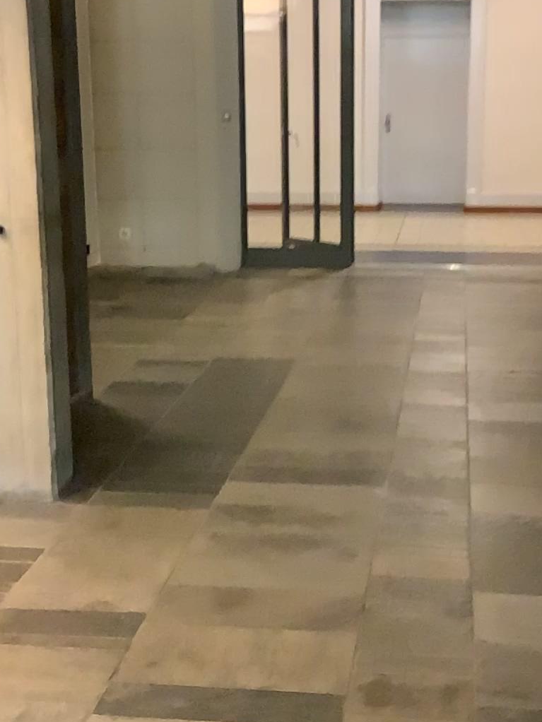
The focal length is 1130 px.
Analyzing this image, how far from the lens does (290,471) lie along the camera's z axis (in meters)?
4.29

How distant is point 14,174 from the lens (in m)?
3.83

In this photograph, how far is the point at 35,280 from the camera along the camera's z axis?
395 centimetres

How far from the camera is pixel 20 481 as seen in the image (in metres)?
4.10

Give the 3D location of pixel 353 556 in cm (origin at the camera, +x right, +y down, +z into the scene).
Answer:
(26, 60, 355)

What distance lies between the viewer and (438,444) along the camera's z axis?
452 cm

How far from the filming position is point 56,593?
3.36 metres

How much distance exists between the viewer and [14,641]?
309 centimetres

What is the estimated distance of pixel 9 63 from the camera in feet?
12.3

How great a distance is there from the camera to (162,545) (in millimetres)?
3688
